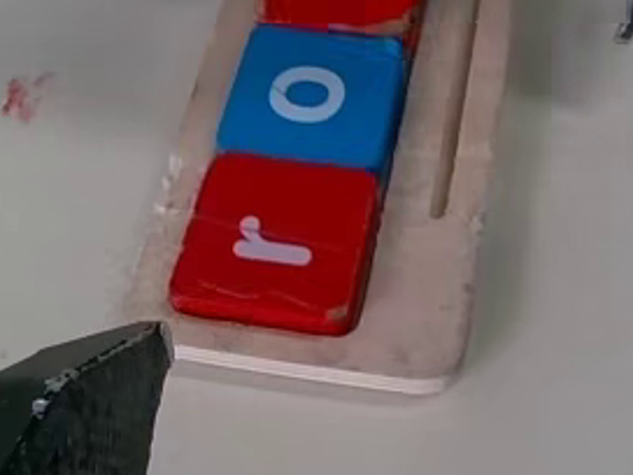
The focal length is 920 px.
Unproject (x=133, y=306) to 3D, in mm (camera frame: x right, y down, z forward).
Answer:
(-30, 12, 157)

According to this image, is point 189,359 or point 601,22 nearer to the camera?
point 189,359

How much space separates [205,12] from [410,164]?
61 mm

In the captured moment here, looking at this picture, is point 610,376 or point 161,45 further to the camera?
point 161,45

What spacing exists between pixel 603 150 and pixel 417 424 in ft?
0.22

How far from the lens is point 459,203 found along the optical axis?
163 millimetres

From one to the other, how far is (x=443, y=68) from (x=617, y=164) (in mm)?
39

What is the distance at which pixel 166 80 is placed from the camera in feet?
0.62

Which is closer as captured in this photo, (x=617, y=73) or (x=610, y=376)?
(x=610, y=376)

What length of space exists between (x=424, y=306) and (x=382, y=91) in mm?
43

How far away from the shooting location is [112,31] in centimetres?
19.7

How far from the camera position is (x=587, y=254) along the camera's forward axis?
0.539 ft

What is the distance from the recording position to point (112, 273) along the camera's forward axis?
16.8cm

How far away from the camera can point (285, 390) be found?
15.5 cm

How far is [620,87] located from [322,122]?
0.06 metres

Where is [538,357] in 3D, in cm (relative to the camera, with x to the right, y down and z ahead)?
(3.8, 2.1, 15.5)

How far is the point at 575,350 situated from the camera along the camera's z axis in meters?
0.15

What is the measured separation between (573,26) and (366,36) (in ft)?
0.15

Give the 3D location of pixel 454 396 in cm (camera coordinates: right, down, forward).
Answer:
(2.3, 2.7, 15.2)

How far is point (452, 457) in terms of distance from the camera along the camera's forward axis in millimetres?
147

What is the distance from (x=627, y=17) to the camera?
0.582 feet
